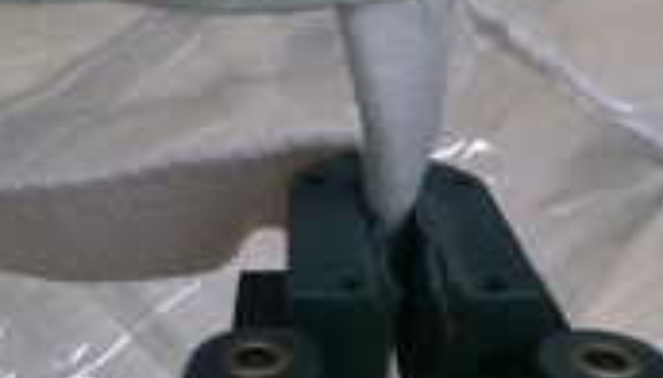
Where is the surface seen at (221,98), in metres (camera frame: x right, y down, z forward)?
(-0.043, -0.035, 0.322)

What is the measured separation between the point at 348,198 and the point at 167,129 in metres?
0.22

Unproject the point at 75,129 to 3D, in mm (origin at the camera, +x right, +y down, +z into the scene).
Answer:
(-94, -22, 304)

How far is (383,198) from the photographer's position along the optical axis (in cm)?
9.9

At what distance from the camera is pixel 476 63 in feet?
1.15

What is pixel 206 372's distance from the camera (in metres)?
0.07

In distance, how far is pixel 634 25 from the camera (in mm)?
382

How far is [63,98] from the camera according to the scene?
1.013ft

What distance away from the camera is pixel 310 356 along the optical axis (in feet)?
0.24

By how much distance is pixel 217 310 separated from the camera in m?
0.27

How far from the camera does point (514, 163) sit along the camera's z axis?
326 mm

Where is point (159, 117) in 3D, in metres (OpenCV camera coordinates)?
(-0.064, -0.027, 0.312)

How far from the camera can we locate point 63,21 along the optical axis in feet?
1.07

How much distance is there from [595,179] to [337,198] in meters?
0.25
